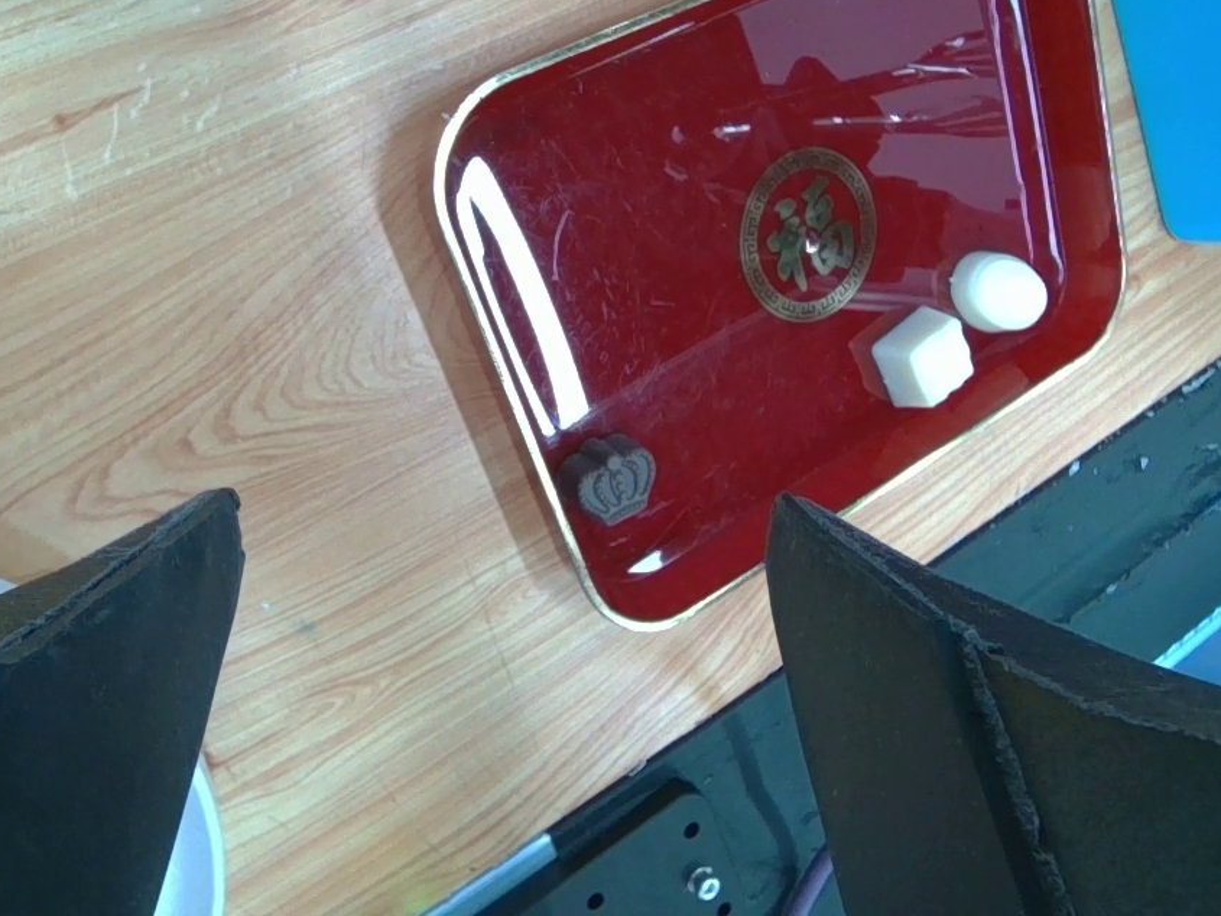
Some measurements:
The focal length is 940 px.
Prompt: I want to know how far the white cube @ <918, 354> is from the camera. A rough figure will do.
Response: ~31cm

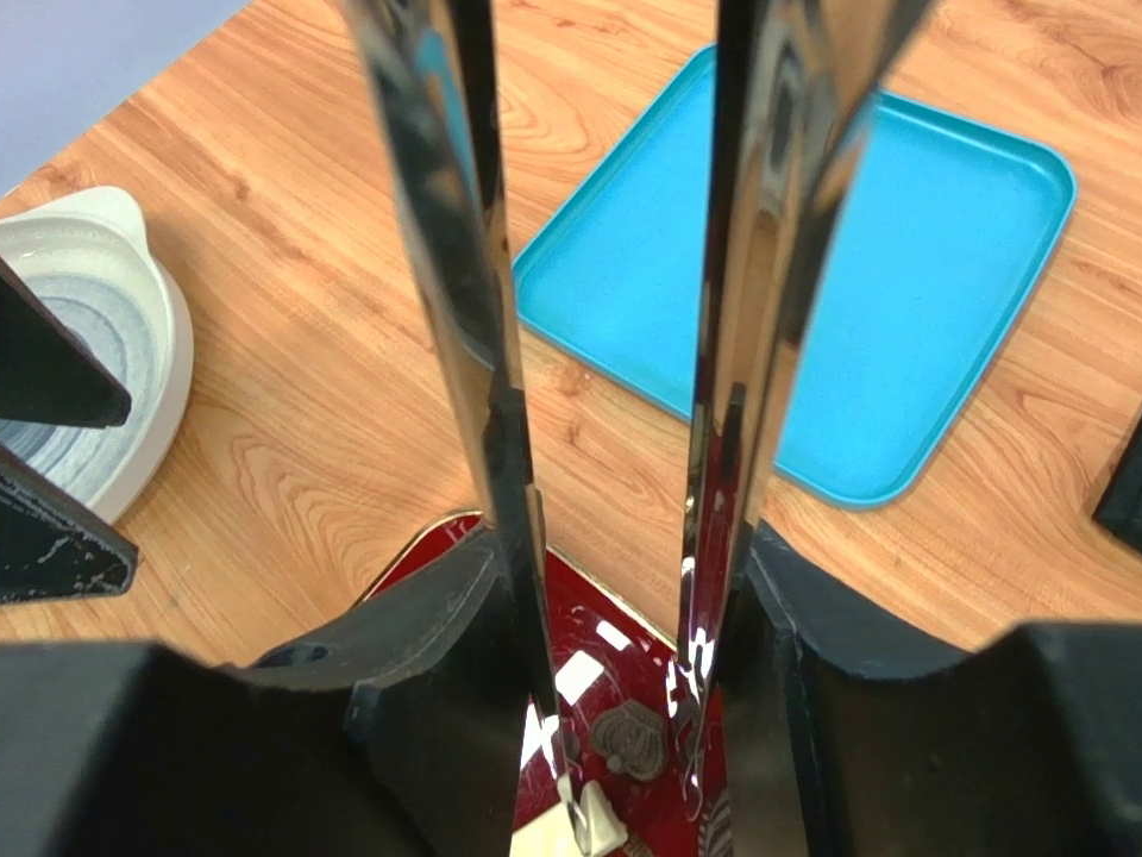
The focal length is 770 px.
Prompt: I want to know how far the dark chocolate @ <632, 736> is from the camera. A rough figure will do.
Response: ~24cm

